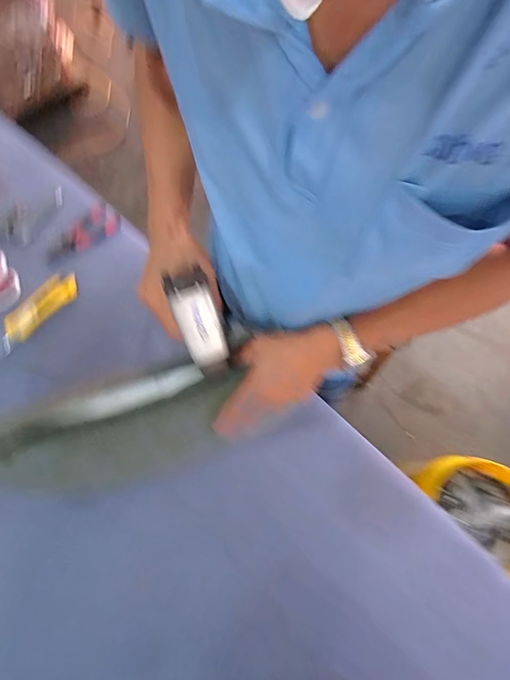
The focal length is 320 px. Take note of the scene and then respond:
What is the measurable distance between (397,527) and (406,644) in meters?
0.157

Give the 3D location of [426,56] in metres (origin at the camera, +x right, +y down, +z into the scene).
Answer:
(0.074, -0.122, 0.139)

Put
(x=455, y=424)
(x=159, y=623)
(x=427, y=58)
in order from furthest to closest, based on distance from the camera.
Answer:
1. (x=455, y=424)
2. (x=159, y=623)
3. (x=427, y=58)

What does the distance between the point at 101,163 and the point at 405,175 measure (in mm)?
1861

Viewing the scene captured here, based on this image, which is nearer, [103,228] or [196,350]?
[196,350]

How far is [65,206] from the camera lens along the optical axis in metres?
0.672

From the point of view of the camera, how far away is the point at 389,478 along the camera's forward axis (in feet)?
1.893

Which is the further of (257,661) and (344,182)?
(257,661)

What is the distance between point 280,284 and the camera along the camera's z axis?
1.094ft

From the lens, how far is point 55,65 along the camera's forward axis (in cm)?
152.4

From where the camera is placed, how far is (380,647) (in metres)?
0.490

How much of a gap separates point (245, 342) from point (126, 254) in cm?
41.8

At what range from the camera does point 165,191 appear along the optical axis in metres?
0.355

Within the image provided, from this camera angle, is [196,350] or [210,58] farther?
[196,350]

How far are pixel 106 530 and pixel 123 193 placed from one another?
1596mm

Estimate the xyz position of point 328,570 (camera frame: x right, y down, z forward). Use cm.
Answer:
(12.0, 37.3, 52.2)

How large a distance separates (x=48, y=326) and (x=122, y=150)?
56.80 inches

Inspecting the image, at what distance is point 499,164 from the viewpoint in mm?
164

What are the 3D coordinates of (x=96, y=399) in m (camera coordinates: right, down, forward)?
(-0.172, 0.065, 0.349)

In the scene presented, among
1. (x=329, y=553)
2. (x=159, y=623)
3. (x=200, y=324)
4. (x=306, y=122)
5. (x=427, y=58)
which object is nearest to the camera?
(x=427, y=58)

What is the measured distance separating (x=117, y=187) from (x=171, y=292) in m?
1.606

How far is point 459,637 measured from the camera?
496mm

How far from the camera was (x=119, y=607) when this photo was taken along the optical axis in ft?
1.354
